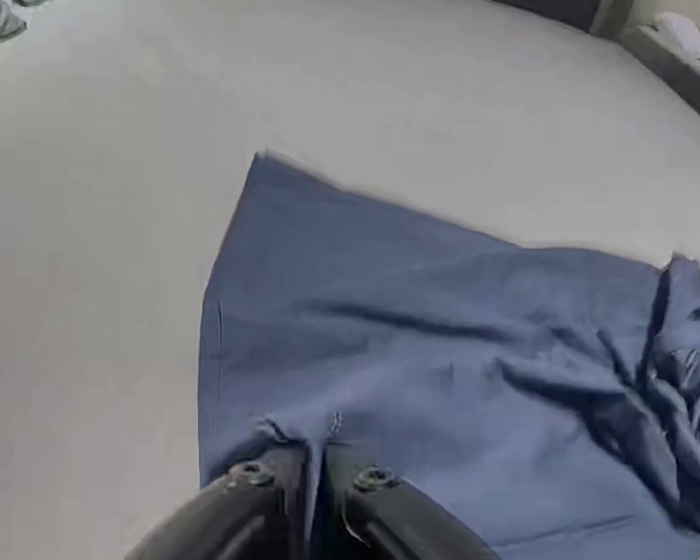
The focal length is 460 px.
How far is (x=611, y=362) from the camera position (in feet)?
0.866

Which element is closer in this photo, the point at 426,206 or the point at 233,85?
the point at 426,206

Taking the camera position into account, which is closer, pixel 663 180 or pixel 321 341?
pixel 321 341

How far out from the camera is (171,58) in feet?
1.573

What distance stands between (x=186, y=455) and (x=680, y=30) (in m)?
3.173

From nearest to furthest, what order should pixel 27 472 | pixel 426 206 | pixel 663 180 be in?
pixel 27 472, pixel 426 206, pixel 663 180

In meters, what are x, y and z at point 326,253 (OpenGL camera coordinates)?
(-0.015, 0.017, -0.296)

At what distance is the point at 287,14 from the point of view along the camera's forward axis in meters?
0.657

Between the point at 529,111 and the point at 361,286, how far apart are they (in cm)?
44.9

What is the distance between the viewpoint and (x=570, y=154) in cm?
50.6

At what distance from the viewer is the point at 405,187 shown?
1.256 feet

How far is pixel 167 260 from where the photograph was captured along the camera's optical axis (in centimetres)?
28.0

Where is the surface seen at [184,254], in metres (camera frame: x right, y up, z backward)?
(-0.107, 0.016, -0.286)

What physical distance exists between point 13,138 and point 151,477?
33.6 centimetres

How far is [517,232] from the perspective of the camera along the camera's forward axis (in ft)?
1.222

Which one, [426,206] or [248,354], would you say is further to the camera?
[426,206]

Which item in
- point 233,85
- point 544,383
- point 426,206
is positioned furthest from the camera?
point 233,85

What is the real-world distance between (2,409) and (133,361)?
7.9 cm

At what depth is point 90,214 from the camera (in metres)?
0.291

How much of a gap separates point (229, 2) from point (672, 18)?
111.91 inches

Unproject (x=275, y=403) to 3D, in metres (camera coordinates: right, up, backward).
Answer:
(-0.035, -0.059, -0.212)

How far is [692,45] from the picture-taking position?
1.993 metres

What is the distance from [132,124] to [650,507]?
18.99 inches
